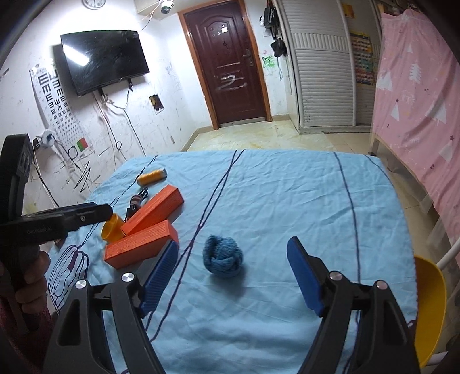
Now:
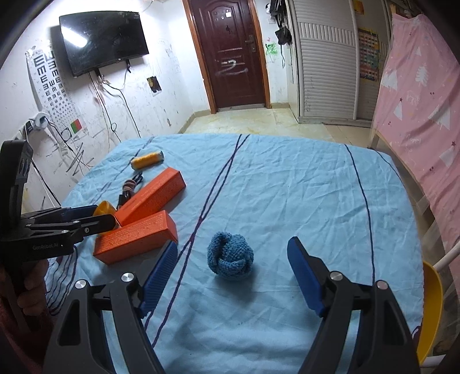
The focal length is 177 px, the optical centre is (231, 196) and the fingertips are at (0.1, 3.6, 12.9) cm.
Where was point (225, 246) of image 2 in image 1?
[216, 246]
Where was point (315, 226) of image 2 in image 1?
[301, 228]
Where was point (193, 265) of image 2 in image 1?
[191, 266]
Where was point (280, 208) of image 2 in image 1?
[269, 214]
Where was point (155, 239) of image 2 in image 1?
[159, 245]
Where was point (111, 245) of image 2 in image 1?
[120, 251]
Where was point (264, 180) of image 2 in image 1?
[255, 191]
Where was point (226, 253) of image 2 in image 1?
[218, 253]
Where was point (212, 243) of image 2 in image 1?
[206, 244]
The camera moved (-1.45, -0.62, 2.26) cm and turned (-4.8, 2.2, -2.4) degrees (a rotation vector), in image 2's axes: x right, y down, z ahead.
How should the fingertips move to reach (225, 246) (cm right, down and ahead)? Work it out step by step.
Same point in image 1: (216, 246)
Lens distortion: small
Corrected for the turn = (216, 246) rotated by (4.8, -2.2, 2.4) degrees = (208, 230)
Disparity in x = 208 - 225 = -17 px
Pixels from centre = 208 - 231 = -23 px
Depth = (focal length * move right - pixels from centre * move ahead) / disparity = (177 * (-1.45) - (-23) * 2.26) / (-17) = (-256.65 - (-51.98)) / (-17) = -204.67 / (-17) = 12.0 cm
Right of the camera = (x - centre x) * depth / focal length = (225 - 231) * 12.0 / 177 = -0.4 cm
Down from the camera = (y - centre y) * depth / focal length = (246 - 196) * 12.0 / 177 = 3.4 cm
Offset = (right, down, depth) - fingertips = (-0.4, 3.4, 12.0) - (0.1, 3.6, 12.9) = (-0.5, -0.2, -0.9) cm
Would the fingertips close on that exact spot? yes
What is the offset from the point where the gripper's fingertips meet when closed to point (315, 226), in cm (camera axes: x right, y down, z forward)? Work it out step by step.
Same point in image 1: (301, 228)
Lens distortion: too large to triangulate
Estimated depth ~ 14.6 cm
Right of the camera ~ 7.7 cm
Down from the camera ~ 2.7 cm
Offset = (right, down, depth) - fingertips = (7.7, 2.7, 14.6) - (0.1, 3.6, 12.9) = (7.6, -0.9, 1.7) cm
Would the fingertips close on that exact spot? no
